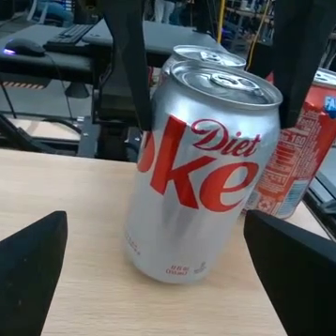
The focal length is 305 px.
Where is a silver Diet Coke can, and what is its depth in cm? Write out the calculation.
Position in the image: (198, 177)
Edge pixels: (140, 148), (253, 185)
Apparent size = sqrt((253 - 140)**2 + (185 - 148)**2) = 119 px
Actual size ~ 6.0 cm
Depth = focal length * actual size / apparent size = 305 * 6.0 / 119 = 15.4 cm
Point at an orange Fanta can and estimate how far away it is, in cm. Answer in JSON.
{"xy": [302, 139], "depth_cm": 21.3}
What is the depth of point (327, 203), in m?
0.515
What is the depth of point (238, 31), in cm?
468.7
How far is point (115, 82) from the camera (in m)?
0.476
